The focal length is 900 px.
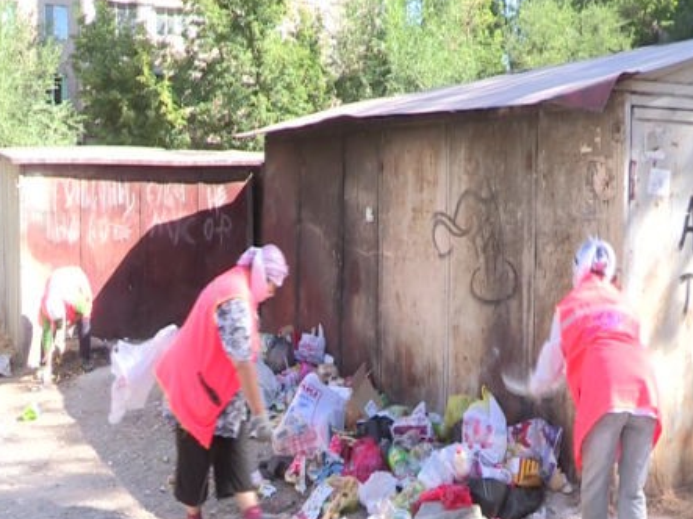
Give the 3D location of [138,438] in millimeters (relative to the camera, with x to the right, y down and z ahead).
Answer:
(-1658, 1427, 7040)

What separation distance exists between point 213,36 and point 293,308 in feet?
55.6

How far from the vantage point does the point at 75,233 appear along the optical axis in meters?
9.96

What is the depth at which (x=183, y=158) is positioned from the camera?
34.8 feet

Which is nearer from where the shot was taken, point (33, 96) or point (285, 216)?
point (285, 216)

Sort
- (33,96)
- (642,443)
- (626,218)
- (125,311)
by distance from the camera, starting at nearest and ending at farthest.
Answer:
(642,443)
(626,218)
(125,311)
(33,96)

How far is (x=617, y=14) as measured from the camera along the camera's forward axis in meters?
34.2

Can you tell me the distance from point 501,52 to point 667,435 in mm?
28083

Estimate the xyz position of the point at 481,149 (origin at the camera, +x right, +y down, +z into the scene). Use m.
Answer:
(0.92, -0.75, 6.25)

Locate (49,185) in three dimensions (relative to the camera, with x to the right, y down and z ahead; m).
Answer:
(-3.27, -0.82, 9.80)

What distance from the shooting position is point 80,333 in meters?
9.30

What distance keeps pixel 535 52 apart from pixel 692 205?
27860mm

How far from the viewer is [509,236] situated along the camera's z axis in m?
5.98

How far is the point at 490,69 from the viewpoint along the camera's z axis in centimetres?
3072

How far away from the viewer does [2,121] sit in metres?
23.0

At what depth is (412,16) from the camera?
96.0 feet

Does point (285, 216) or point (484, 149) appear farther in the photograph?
point (285, 216)

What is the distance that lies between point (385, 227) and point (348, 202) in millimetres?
685

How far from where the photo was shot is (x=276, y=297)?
9.23 metres

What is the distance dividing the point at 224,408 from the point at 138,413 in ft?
9.58

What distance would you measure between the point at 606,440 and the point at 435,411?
251cm

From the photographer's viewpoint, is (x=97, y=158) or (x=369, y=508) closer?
(x=369, y=508)

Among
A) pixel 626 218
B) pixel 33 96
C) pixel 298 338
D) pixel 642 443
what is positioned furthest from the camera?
pixel 33 96
